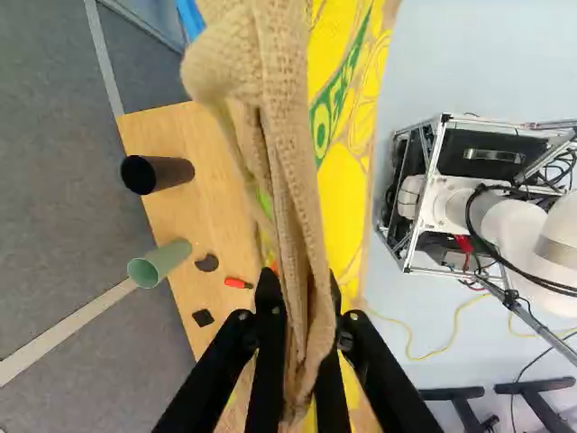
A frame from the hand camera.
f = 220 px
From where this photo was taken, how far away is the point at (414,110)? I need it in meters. 1.102m.
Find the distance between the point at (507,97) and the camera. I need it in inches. 41.0in.
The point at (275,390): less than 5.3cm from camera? No.
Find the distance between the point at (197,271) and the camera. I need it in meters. 0.744m.
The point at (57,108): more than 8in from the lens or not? Yes.
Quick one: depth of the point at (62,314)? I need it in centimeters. 48.8cm.
